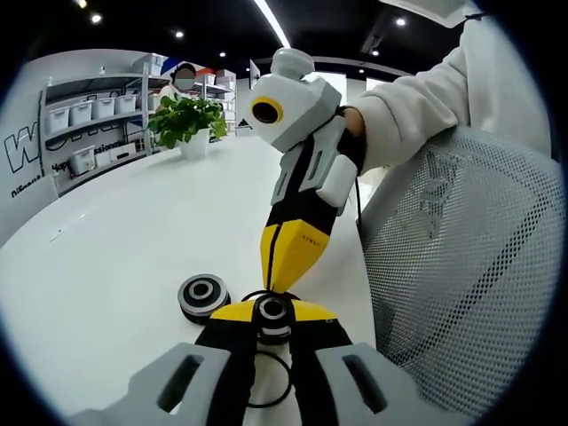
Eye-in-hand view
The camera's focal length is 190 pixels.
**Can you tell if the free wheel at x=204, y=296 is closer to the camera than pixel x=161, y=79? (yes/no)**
yes

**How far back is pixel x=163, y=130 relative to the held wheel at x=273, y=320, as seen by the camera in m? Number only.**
0.513

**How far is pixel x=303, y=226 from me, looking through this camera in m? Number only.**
0.110

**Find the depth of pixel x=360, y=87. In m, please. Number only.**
4.168

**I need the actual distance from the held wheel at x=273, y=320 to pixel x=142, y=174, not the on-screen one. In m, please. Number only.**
0.726

